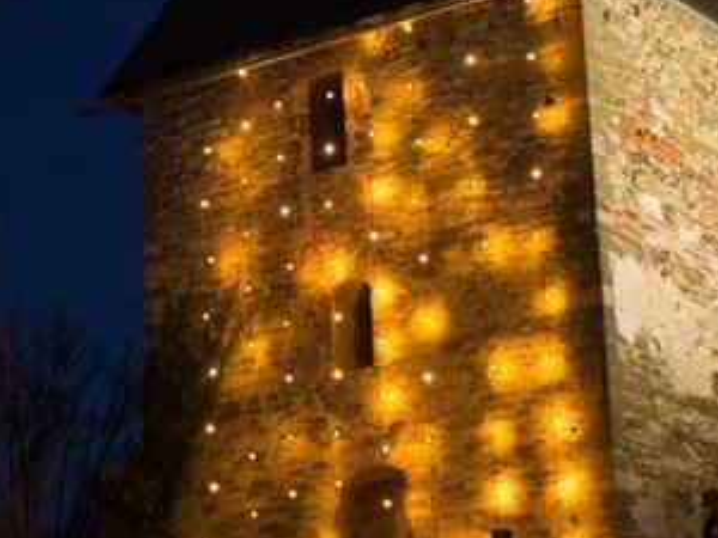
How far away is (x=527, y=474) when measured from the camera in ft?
66.4

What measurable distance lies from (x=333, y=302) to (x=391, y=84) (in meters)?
2.49

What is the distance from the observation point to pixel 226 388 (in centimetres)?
2283

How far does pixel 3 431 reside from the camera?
3971 centimetres

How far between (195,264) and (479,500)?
191 inches

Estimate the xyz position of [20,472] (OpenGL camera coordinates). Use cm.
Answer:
(-689, -416, -4008)

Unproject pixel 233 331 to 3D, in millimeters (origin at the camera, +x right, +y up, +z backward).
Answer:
(-1442, -715, -22845)

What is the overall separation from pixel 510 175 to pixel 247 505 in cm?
476

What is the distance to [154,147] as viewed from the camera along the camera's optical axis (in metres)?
23.9

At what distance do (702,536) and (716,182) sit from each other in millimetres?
4234

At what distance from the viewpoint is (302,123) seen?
74.7 feet

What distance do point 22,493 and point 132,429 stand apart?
3.69 metres

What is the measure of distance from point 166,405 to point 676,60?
6.90 metres

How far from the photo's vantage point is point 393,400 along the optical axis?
70.2 feet

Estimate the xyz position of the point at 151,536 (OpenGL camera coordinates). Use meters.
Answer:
(-2.36, -3.07, -22.64)

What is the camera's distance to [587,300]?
2029cm

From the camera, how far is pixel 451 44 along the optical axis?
71.4 ft

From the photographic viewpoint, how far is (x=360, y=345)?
22038 mm
